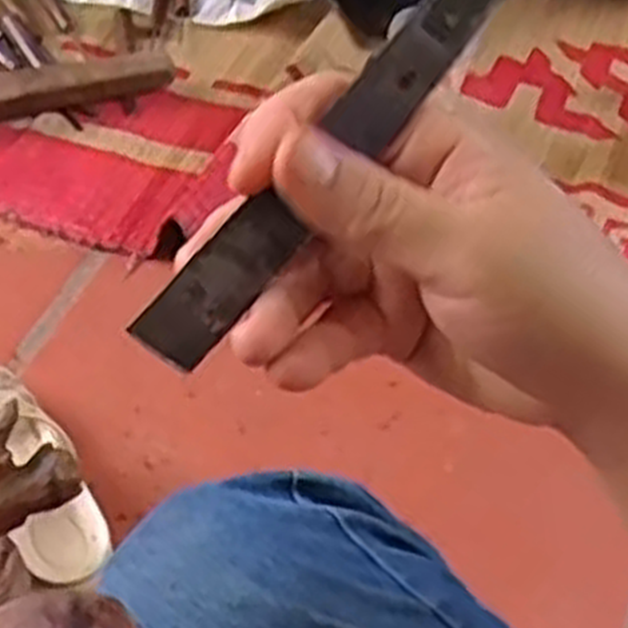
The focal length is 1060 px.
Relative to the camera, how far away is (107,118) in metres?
1.057

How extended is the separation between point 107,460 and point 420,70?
0.545m

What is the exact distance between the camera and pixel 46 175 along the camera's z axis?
0.977 m

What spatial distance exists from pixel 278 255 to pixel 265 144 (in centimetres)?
3.0

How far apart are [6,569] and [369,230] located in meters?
0.450

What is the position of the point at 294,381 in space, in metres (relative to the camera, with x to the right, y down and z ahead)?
(-0.005, 0.017, 0.271)

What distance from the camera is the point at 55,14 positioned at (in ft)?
3.755

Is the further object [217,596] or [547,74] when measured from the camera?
[547,74]

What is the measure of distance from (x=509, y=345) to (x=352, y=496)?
13.6 cm

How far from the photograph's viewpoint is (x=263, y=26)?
3.857 ft

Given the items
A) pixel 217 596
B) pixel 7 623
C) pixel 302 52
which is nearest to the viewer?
pixel 7 623

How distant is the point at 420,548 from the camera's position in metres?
0.389

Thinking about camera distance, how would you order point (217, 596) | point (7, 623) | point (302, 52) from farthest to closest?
point (302, 52), point (217, 596), point (7, 623)

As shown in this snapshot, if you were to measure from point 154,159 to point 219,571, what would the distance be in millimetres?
730

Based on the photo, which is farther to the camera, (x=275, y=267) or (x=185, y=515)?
(x=185, y=515)

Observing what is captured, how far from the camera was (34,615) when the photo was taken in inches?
10.38

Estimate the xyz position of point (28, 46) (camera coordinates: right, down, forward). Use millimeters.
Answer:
(-291, -272, 1093)

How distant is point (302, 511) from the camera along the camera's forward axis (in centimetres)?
37.5

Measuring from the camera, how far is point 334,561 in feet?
1.187

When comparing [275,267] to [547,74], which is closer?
[275,267]

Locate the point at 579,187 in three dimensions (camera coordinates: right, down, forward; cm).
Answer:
(26.0, -12.3, 106.5)

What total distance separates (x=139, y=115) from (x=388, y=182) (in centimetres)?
83.7

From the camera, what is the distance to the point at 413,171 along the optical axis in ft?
0.936
